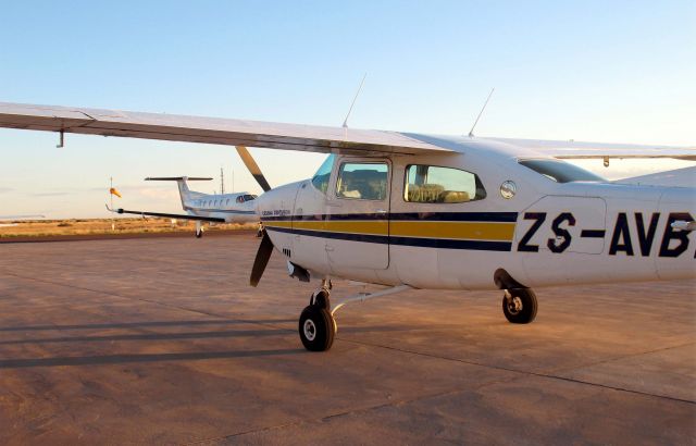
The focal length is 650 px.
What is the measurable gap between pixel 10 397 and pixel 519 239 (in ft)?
16.2

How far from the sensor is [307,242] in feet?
27.9

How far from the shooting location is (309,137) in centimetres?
688

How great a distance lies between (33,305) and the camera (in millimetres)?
11844

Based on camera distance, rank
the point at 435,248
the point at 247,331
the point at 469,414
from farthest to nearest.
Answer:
the point at 247,331
the point at 435,248
the point at 469,414

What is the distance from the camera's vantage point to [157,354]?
7555mm

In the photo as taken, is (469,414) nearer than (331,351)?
Yes

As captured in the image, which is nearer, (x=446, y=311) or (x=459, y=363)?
(x=459, y=363)

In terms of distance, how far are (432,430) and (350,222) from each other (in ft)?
11.9

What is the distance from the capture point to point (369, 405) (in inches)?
209

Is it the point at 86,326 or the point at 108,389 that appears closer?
the point at 108,389

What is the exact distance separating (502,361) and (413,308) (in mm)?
3942

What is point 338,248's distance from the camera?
316 inches

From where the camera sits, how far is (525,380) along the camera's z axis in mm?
5965

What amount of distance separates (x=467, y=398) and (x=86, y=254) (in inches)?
973

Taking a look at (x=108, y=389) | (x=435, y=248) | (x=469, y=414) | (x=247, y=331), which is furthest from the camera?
(x=247, y=331)

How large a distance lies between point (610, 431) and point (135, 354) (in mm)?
5277

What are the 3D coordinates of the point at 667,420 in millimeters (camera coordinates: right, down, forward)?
(2348, 1452, 4766)

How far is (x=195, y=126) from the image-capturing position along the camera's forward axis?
21.2 ft

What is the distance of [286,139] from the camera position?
23.0ft

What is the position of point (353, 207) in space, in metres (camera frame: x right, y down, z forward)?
(0.07, -0.19, 7.87)

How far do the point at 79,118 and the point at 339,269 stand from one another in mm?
3582

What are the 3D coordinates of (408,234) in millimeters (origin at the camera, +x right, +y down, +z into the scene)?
(677, 128, 7270)
